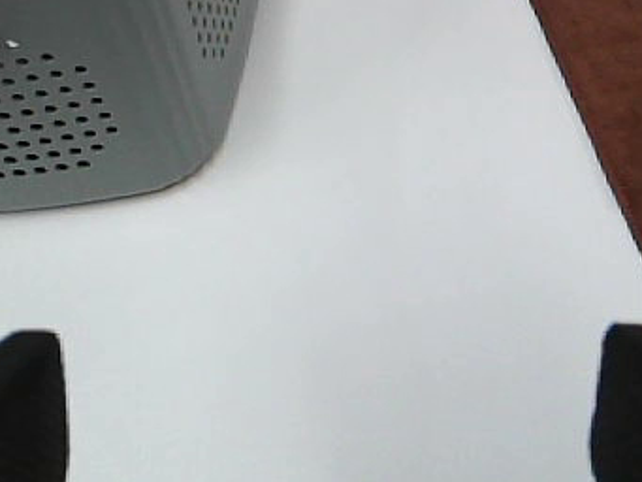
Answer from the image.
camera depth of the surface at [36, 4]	0.345 meters
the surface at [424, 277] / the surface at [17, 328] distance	0.187 meters
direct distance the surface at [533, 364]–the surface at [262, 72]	0.220 meters
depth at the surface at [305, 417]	0.389 meters
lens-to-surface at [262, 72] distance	0.505 meters
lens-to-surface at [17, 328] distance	0.434 meters
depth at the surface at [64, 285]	0.443 meters
